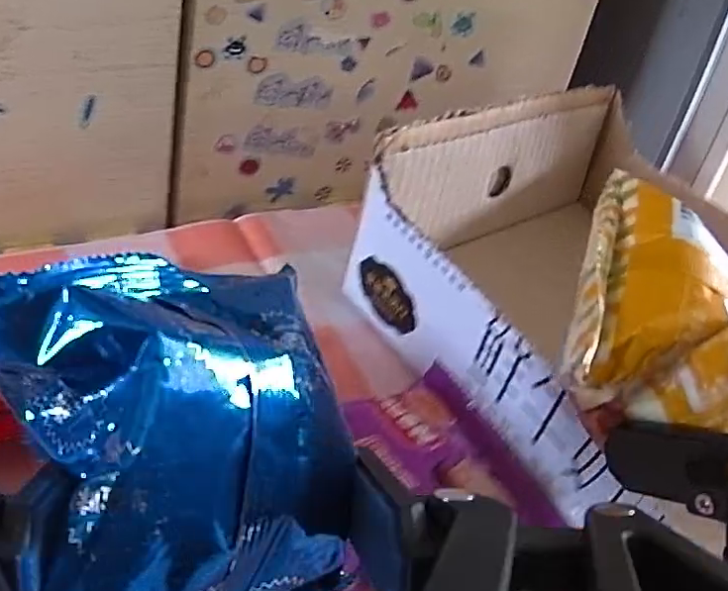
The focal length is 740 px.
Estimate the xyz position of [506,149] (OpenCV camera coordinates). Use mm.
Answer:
(76, -75, 376)

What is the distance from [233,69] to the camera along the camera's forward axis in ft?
1.15

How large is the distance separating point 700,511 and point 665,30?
436 millimetres

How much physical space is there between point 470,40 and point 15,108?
0.25m

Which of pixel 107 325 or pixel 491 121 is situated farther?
pixel 491 121

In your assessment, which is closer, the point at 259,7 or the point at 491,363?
the point at 491,363

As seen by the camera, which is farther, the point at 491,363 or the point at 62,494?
the point at 491,363

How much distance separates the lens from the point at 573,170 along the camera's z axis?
1.424ft

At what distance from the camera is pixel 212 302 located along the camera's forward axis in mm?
132

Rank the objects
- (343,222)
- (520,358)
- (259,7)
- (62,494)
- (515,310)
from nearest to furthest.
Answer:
1. (62,494)
2. (520,358)
3. (259,7)
4. (515,310)
5. (343,222)

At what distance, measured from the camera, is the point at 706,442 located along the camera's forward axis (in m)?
0.15

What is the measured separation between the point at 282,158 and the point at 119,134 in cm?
9.6

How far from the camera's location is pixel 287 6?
339mm

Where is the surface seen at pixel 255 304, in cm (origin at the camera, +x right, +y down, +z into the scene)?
(-2.0, 0.2, 13.8)

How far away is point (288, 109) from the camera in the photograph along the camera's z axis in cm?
38.2

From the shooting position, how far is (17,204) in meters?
0.34

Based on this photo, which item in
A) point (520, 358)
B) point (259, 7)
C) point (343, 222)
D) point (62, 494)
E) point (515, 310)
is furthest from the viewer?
point (343, 222)

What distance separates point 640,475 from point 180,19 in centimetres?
27.9

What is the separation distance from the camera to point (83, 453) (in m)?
0.11

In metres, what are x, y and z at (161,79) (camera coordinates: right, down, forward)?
(-0.094, -0.104, 0.334)

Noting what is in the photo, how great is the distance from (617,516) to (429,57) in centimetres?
34.7

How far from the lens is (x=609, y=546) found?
0.286ft

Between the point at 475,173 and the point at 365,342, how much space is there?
0.10m
